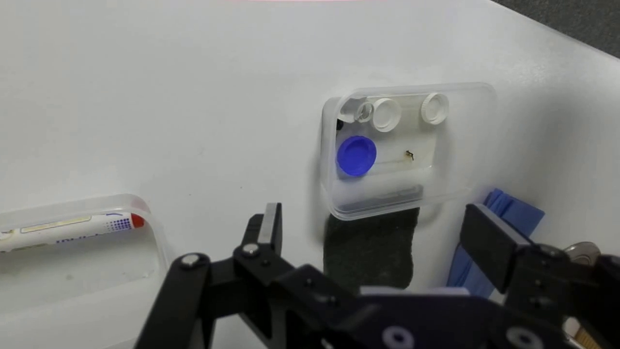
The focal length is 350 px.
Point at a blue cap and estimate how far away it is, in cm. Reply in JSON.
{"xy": [356, 155], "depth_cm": 34.0}
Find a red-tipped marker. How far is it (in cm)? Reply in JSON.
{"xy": [73, 232], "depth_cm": 25.4}
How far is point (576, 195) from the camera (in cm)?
53.5
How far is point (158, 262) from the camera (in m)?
0.309
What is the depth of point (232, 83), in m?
0.276
